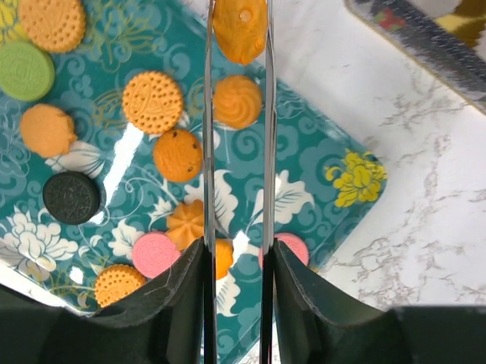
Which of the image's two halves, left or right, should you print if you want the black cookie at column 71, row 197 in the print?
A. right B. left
B
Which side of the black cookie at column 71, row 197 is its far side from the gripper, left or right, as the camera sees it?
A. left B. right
A
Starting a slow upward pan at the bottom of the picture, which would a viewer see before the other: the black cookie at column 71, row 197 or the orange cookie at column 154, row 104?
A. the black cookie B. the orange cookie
A
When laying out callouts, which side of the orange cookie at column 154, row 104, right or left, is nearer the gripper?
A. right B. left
A
